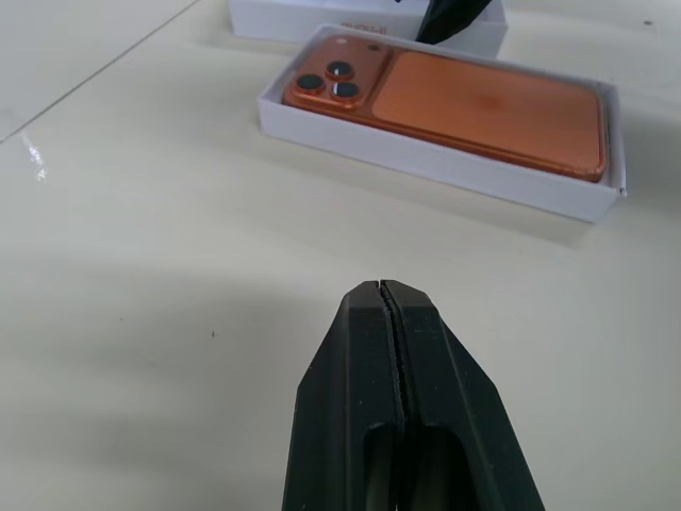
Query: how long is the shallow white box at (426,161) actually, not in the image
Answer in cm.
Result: Approx. 18.3 centimetres
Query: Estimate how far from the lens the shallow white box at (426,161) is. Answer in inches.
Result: Approx. 8.1 inches
